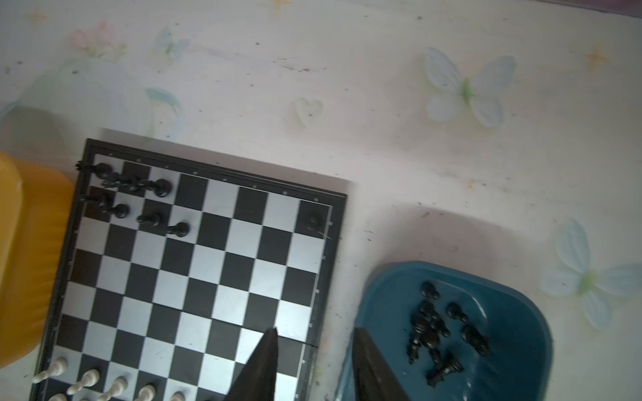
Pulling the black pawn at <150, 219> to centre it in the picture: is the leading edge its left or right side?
right
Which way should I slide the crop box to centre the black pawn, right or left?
left
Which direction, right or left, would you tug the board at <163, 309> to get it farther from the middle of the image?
left
